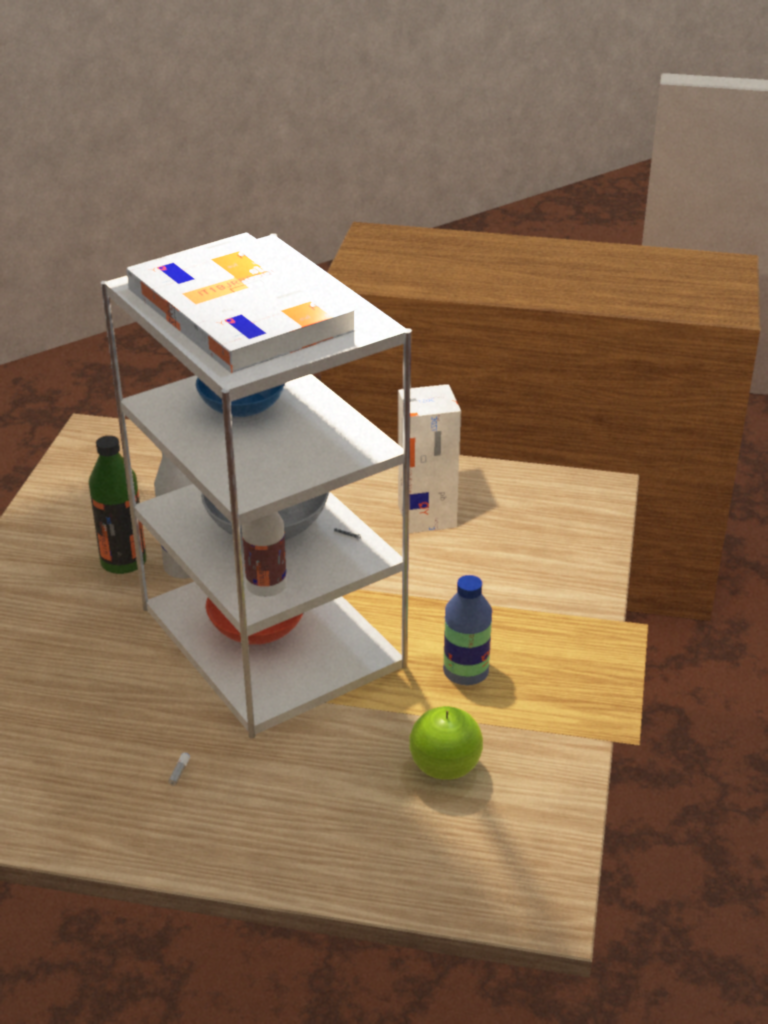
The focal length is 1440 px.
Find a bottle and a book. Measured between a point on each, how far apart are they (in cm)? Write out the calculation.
Bottle: pixel (467, 633), depth ≈ 172.5 cm
Book: pixel (241, 301), depth ≈ 152.1 cm
Gap across the image ≈ 44.5 cm
Depth gap = 172.5 − 152.1 = 20.4 cm
Total distance = √(gap across the image² + depth gap²) = √(44.5² + 20.4²) = 49.0 cm
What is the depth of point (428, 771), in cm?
162.0
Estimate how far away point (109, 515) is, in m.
1.897
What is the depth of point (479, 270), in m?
2.983
